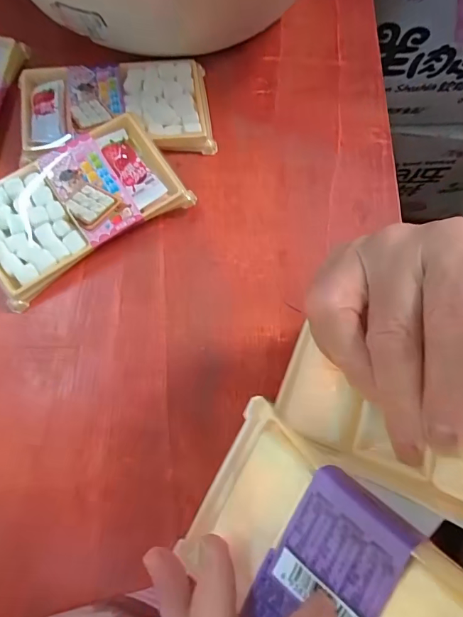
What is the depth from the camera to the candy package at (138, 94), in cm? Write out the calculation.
Edge pixels: (21, 117), (209, 106)
Physical size across the line of sight ≈ 13.4 cm
Size in pixels = √((209 - 21)² + (117 - 106)²) = 188 px
Focal length ≈ 420 px
Distance from the camera = focal length × physical size / size in pixels = 420 × 13.4 / 188 = 29.9 cm
